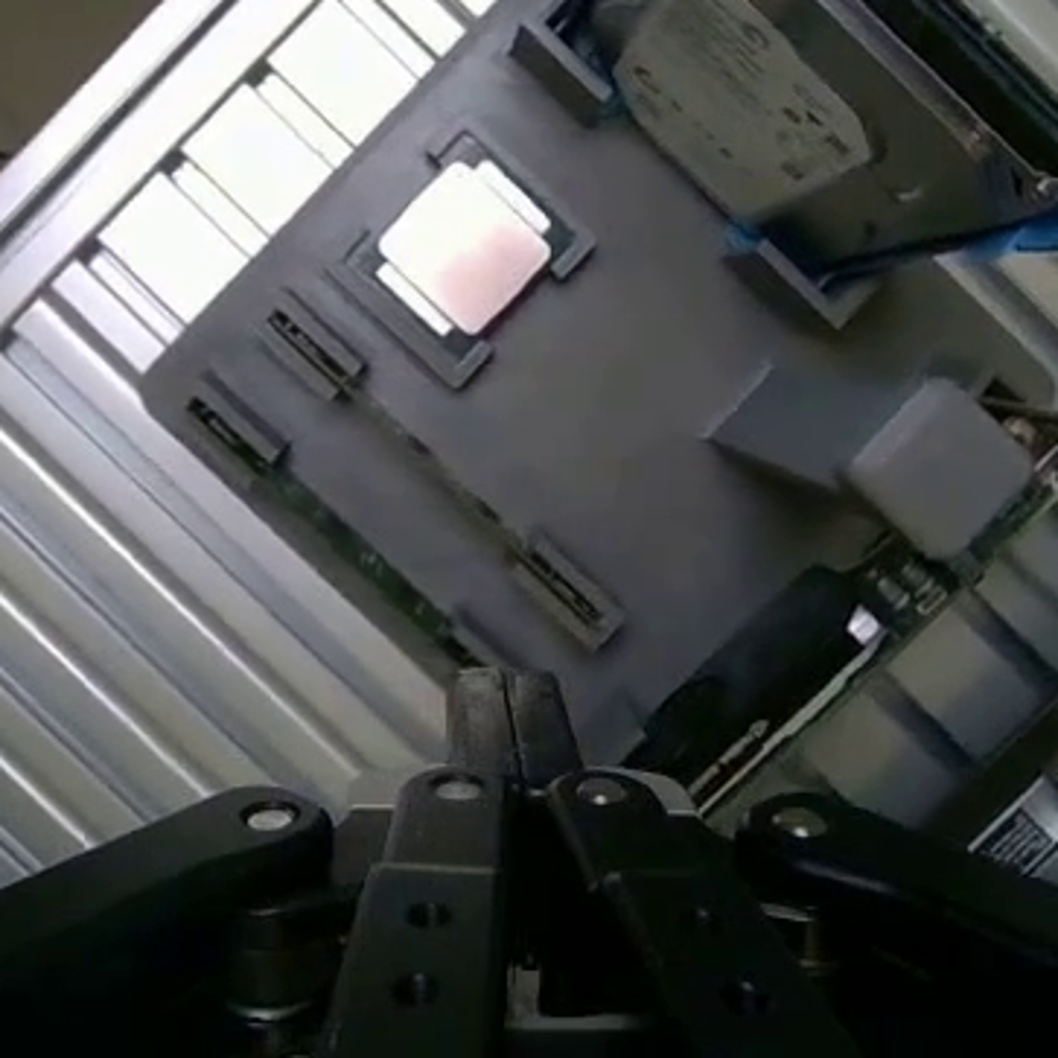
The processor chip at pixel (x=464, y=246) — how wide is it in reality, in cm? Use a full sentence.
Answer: The real-world width of the processor chip at pixel (x=464, y=246) is close to 4.8 cm.
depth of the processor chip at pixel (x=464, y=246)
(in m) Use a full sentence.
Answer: From the viewpoint of this photo, the processor chip at pixel (x=464, y=246) is 0.351 m away.
